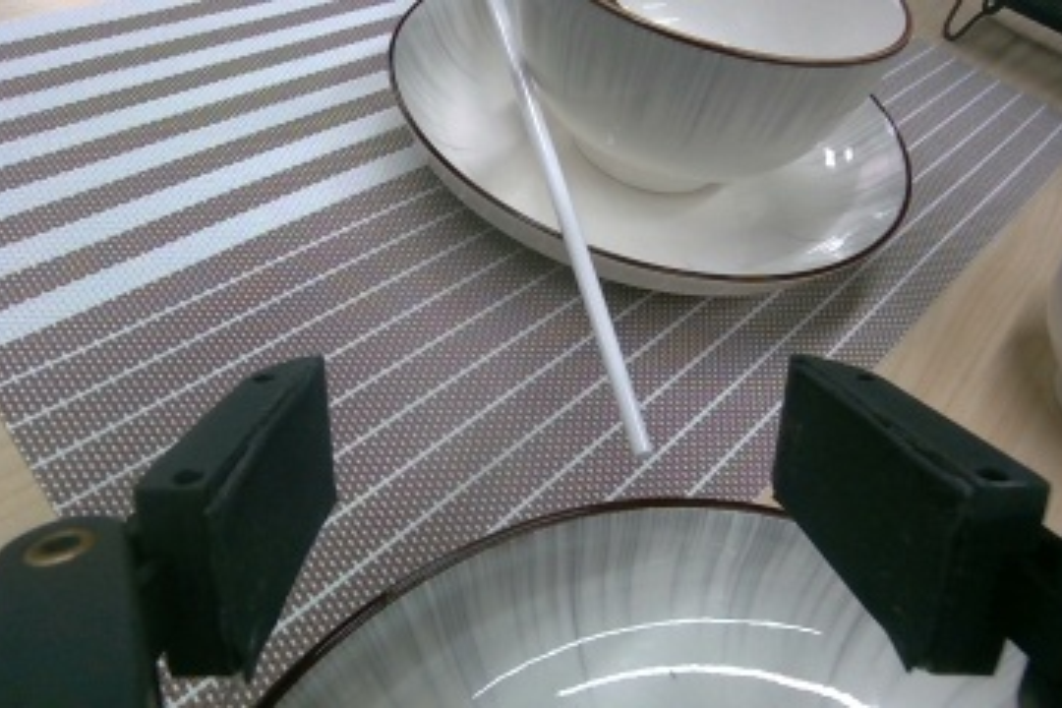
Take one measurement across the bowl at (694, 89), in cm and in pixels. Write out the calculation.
True size ≈ 8.9 cm
Opposite edges: (544, 95), (865, 95)
Size in the image = 865 - 544 = 321 px
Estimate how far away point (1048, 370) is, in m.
0.214
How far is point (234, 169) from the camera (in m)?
0.211
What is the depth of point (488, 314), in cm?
19.1
